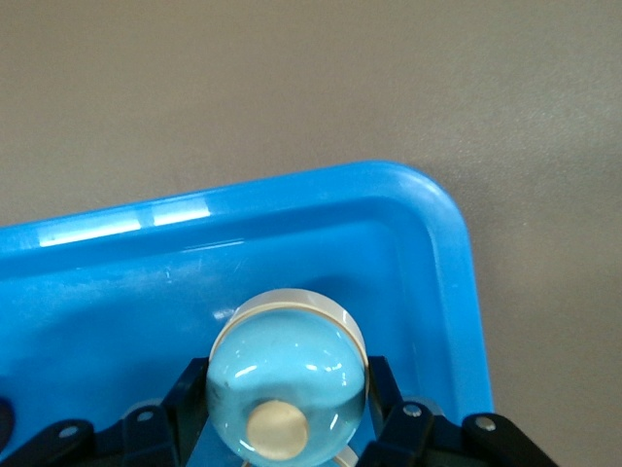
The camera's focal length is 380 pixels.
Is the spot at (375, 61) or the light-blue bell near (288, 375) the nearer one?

The light-blue bell near (288, 375)

